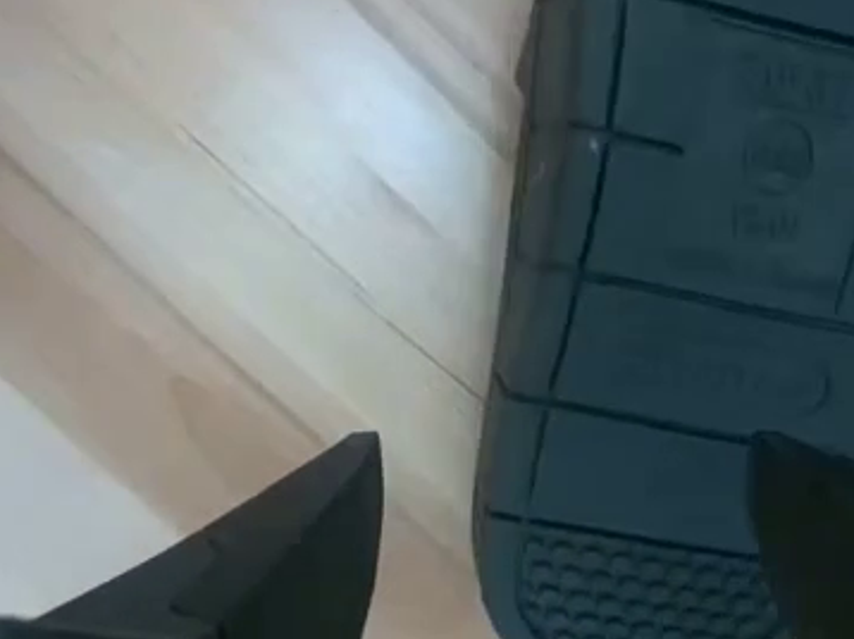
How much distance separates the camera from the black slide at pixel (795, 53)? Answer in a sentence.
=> I'd say 13.0 centimeters.
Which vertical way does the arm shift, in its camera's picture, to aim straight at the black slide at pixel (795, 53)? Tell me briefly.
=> Needs to go up.
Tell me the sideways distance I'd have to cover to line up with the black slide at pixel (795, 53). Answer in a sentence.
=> I'd say 4.0 centimeters right.
